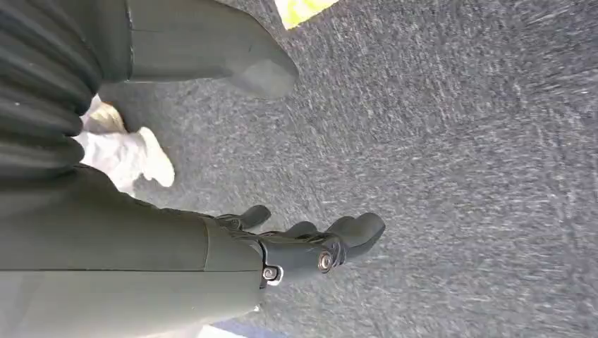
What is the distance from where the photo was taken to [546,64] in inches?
17.57

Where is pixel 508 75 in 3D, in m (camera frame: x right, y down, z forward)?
(0.330, -0.151, 0.477)

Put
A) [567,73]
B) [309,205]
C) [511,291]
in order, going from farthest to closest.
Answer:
1. [309,205]
2. [511,291]
3. [567,73]

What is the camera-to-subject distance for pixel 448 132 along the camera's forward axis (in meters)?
0.564

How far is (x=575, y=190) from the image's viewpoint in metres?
0.492

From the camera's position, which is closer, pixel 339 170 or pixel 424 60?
pixel 424 60

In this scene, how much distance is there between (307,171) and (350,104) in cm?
22.2

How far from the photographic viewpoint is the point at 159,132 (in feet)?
3.601

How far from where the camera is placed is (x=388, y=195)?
0.693m

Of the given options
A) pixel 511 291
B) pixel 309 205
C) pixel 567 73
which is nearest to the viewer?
pixel 567 73

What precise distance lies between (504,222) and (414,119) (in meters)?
0.261

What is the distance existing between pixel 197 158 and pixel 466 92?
2.690 ft

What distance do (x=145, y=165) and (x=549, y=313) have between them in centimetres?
128.0

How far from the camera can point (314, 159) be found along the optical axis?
766mm

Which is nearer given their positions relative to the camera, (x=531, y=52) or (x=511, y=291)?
(x=531, y=52)

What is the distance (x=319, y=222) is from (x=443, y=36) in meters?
0.537

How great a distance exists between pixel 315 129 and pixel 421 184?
0.267 m

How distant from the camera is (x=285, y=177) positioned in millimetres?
850

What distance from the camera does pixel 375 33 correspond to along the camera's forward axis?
562 millimetres

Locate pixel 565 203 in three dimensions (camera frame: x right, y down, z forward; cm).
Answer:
(44.8, 5.5, 50.7)

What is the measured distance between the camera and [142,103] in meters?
1.082

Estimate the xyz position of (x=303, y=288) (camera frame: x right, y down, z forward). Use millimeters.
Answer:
(14, 394, 1021)

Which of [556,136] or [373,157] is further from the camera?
[373,157]
